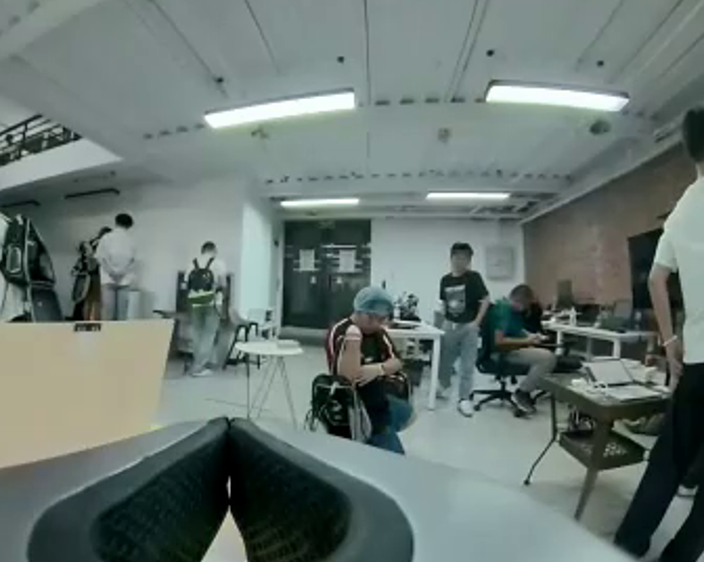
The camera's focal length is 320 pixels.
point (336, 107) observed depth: 2.25 m.
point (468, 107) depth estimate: 3.01 m.
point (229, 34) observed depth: 1.78 m.
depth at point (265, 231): 4.96 m.
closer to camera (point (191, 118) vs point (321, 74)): Point (321, 74).
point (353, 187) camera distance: 4.89 m.
